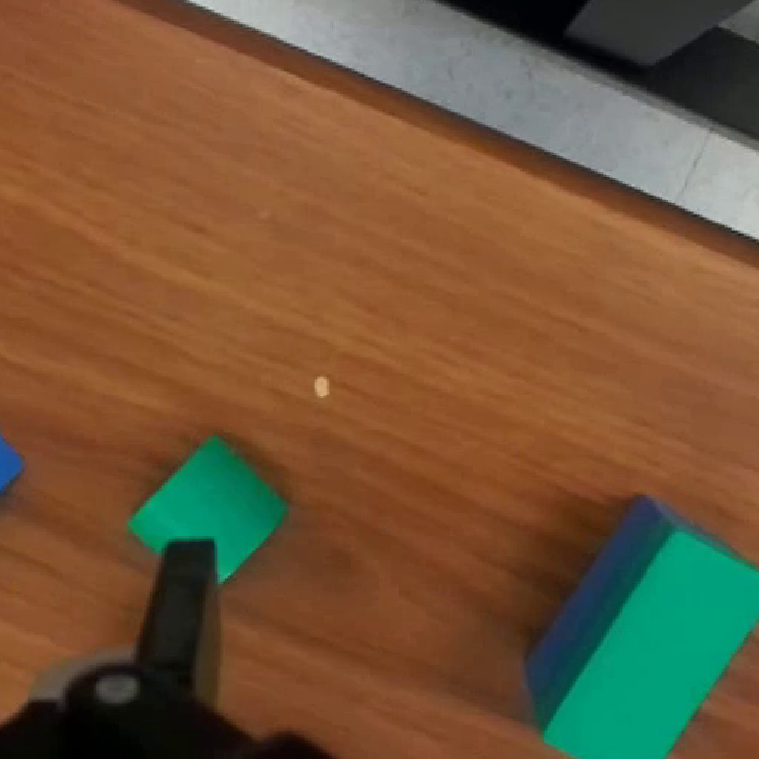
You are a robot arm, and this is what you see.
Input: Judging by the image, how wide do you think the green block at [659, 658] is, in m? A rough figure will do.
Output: Roughly 0.05 m.
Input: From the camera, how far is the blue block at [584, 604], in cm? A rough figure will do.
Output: Its depth is about 30 cm.
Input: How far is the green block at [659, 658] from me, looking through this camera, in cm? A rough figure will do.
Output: I'd estimate 27 cm.
